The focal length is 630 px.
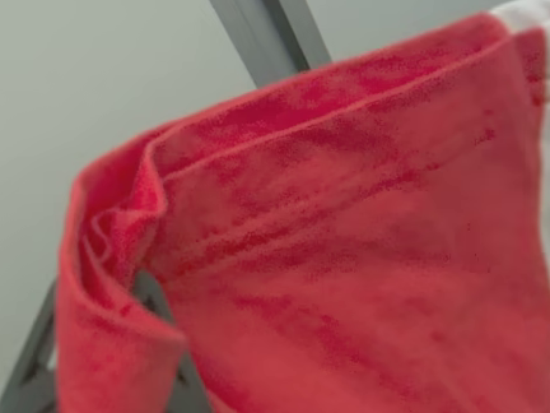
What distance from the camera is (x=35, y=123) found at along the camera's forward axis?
57.1cm

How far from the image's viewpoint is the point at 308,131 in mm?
125

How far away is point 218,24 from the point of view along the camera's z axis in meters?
0.525

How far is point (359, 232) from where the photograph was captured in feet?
0.439

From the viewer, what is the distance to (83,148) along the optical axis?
58.6 centimetres

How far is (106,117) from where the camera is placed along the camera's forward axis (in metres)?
0.569

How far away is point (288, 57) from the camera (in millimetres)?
552

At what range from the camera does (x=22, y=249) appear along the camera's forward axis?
665 millimetres
